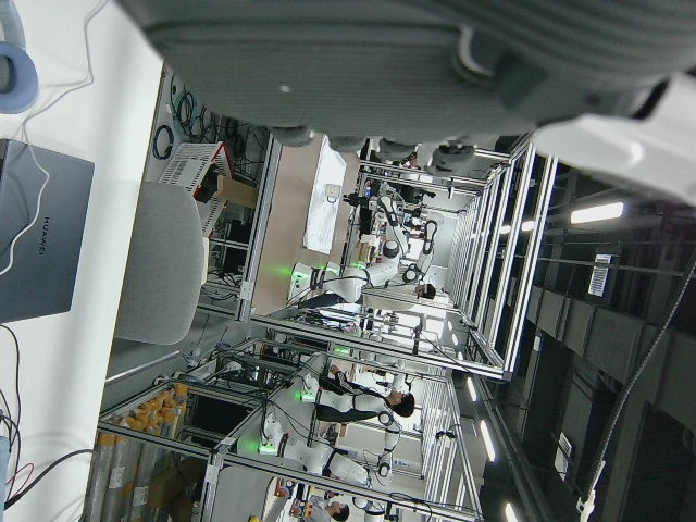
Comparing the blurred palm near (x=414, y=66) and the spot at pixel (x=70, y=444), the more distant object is the spot at pixel (x=70, y=444).
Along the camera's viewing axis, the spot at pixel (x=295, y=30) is 9.0 cm out.
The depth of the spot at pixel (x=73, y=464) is 103.8 cm.
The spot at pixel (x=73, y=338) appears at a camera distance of 99.5 cm.
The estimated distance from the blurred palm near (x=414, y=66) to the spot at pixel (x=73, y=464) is 120.2 cm.
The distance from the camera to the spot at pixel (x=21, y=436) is 95.6 cm.
